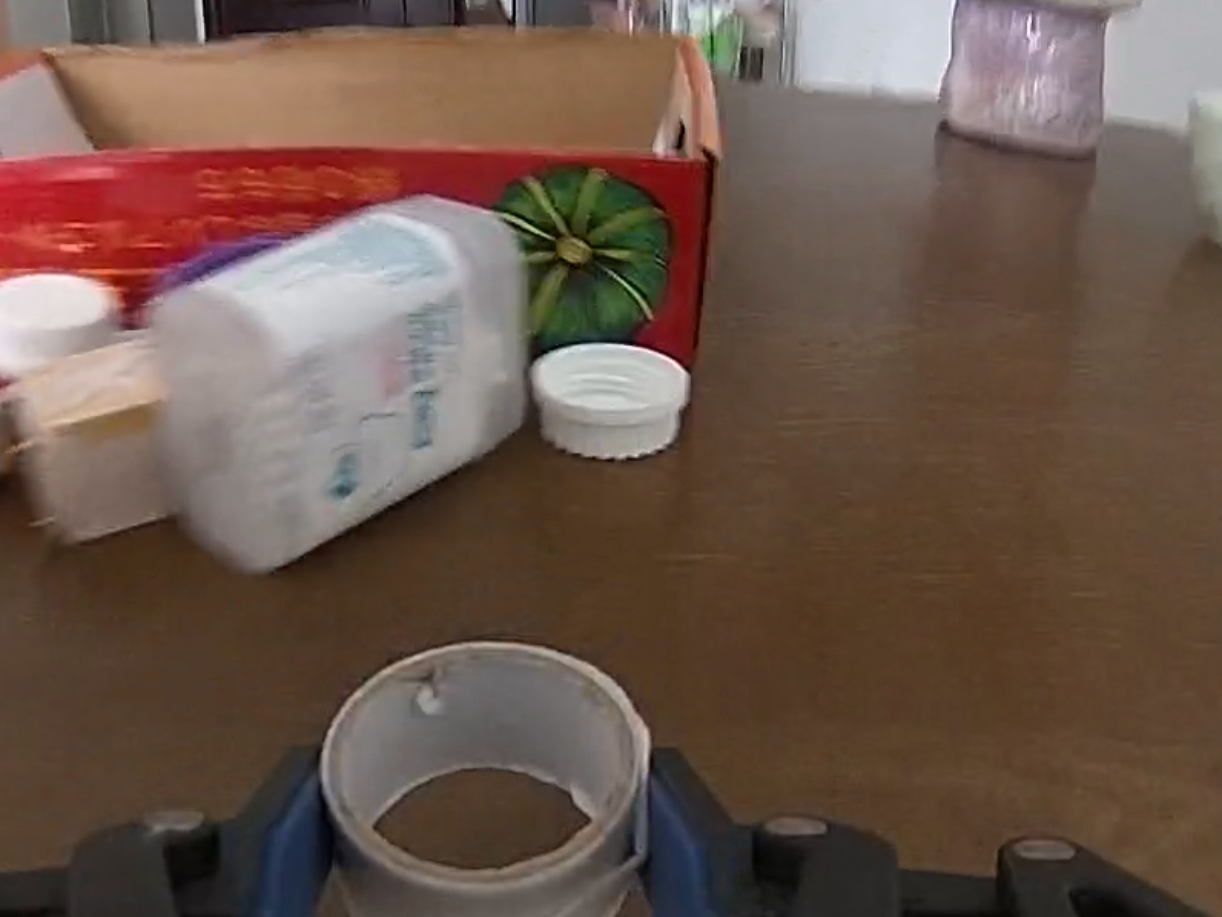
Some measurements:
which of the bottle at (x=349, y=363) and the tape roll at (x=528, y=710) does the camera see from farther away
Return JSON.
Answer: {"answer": "bottle"}
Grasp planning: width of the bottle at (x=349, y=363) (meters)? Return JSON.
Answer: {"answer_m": 0.064}
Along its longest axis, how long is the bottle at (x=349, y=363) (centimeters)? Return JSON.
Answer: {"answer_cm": 9.3}
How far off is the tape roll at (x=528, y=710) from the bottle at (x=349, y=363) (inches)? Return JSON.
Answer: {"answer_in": 4.4}
